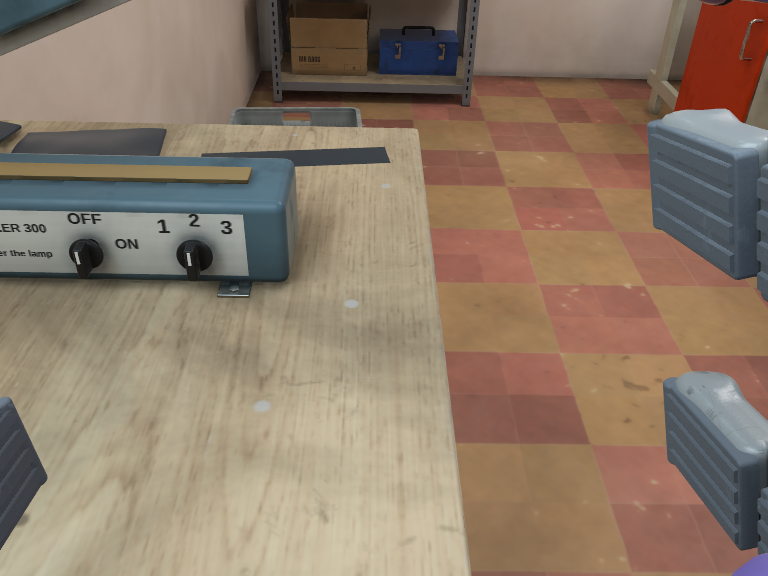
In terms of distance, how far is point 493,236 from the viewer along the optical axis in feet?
7.768

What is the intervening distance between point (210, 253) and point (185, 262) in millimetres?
19

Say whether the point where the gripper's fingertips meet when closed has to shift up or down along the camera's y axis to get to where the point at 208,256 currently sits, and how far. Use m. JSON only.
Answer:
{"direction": "up", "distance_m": 0.039}

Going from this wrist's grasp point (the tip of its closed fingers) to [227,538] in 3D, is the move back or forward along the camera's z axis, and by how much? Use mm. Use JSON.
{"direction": "forward", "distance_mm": 219}

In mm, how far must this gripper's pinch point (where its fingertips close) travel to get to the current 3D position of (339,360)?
337

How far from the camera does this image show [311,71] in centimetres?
333.9

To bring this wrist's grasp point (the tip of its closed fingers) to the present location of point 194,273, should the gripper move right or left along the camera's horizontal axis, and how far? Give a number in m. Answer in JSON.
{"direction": "left", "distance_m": 0.125}

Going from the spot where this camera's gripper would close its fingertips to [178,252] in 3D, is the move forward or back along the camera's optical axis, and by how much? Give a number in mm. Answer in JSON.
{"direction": "forward", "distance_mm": 368}

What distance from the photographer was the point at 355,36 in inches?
127.74

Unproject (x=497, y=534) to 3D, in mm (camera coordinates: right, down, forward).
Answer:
(222, 482, 1415)

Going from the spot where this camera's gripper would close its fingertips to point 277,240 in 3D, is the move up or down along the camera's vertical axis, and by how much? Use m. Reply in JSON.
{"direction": "up", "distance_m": 0.051}

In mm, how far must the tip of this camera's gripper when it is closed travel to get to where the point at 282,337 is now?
359

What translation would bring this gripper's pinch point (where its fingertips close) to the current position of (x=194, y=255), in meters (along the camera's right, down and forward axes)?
(-0.123, -0.039, 0.358)

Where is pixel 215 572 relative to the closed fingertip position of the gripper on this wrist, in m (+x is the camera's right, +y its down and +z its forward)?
(-0.072, 0.120, 0.203)

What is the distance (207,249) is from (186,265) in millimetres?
19

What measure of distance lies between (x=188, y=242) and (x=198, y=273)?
0.92 inches

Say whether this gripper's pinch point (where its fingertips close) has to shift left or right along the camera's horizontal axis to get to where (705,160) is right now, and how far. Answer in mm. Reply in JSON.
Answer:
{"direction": "right", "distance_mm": 57}

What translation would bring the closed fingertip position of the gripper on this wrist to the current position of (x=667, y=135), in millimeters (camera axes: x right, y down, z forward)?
(57, -42, -23)

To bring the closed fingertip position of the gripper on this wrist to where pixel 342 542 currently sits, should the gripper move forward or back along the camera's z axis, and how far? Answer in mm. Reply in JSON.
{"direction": "forward", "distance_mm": 219}

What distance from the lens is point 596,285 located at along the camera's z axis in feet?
7.038
